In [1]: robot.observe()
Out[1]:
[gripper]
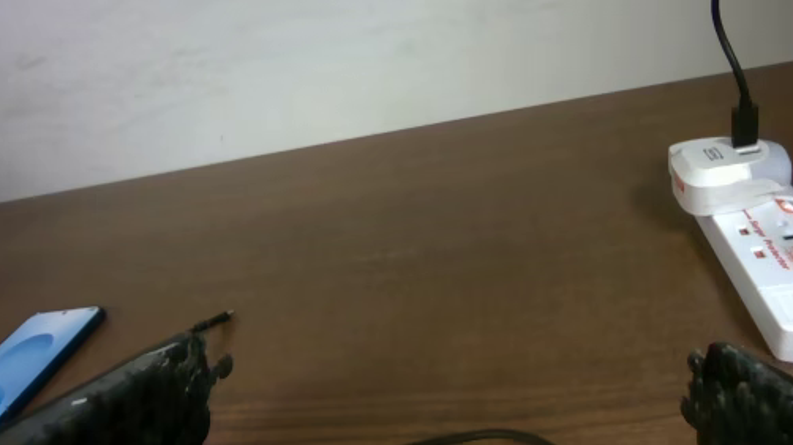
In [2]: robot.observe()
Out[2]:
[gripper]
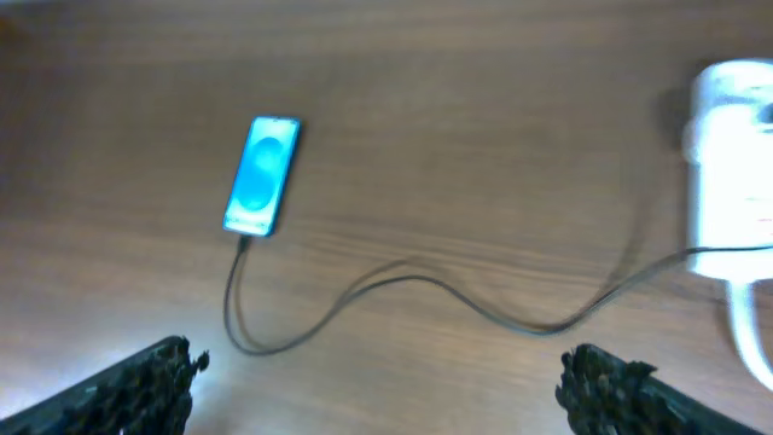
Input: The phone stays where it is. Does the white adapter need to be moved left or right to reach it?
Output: left
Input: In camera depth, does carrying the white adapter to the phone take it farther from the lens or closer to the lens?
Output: farther
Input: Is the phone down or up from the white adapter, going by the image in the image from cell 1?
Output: down
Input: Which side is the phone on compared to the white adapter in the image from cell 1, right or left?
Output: left
